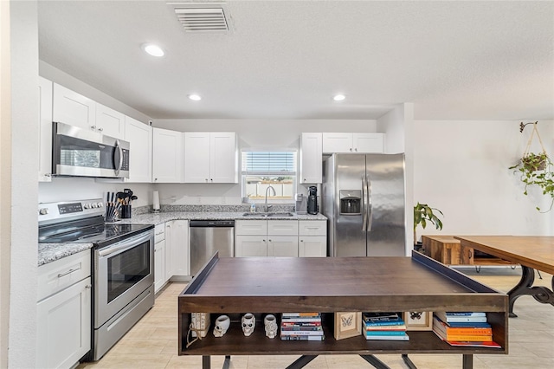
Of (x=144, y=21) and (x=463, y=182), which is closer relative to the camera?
(x=144, y=21)

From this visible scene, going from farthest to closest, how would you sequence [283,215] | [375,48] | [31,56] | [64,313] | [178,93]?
1. [283,215]
2. [178,93]
3. [375,48]
4. [64,313]
5. [31,56]

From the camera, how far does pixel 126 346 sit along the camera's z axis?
215 centimetres

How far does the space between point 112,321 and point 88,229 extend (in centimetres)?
94

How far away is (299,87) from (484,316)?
250cm

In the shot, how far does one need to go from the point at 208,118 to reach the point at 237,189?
1.27 metres

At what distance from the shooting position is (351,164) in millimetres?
3342

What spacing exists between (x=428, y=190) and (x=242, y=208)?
321 centimetres

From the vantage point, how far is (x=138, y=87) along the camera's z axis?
286 centimetres

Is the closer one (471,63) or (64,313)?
(64,313)

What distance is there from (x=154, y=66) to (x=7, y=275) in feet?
6.37

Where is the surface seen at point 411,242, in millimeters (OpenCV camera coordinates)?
(1791, 777, 3357)

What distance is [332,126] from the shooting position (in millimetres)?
4305

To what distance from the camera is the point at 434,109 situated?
3.74 metres

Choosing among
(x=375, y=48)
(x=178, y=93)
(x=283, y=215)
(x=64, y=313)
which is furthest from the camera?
(x=283, y=215)

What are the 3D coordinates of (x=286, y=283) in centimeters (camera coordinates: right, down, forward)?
(5, 53, 134)

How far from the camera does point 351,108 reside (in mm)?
3662

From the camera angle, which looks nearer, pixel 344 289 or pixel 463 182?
pixel 344 289

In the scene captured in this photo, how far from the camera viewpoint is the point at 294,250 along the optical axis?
138 inches

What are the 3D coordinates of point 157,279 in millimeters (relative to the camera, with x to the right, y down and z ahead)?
(-1423, 1134, 3018)

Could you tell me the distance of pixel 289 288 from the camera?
1.26 m

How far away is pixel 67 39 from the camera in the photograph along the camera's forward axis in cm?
193

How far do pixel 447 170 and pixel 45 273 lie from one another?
5.24 metres
